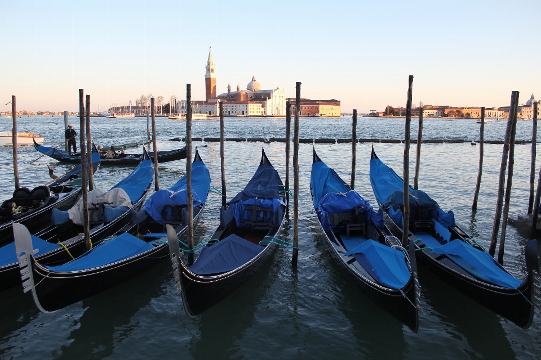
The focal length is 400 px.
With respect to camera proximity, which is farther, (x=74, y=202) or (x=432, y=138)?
(x=432, y=138)

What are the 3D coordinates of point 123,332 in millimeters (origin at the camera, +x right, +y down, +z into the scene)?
(-1379, 1432, 3756)

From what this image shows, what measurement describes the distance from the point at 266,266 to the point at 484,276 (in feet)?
8.14

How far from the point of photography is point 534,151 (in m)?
6.75

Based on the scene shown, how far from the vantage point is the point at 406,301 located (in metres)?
3.41

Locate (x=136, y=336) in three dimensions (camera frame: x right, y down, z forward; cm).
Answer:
(-124, 145, 371)

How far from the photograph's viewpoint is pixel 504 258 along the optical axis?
5.36 metres

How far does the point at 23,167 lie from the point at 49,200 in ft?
28.0

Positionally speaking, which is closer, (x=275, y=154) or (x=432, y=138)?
(x=275, y=154)

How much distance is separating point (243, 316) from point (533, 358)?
8.48ft

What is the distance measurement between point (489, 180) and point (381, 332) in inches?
358

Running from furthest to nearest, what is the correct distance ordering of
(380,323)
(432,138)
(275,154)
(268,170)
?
1. (432,138)
2. (275,154)
3. (268,170)
4. (380,323)

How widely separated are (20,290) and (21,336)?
0.91 m

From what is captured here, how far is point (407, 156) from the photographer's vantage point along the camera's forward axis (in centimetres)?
530

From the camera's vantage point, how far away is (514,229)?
6.58 meters

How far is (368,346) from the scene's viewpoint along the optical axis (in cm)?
360

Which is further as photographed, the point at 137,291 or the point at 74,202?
the point at 74,202

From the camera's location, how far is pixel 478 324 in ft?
12.7

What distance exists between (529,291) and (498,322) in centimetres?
81

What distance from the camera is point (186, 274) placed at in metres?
3.54

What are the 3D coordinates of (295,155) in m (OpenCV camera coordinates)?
(0.34, -0.33, 5.40)

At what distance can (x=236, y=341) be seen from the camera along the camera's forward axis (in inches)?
144

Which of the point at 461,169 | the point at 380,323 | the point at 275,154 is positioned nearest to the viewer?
the point at 380,323
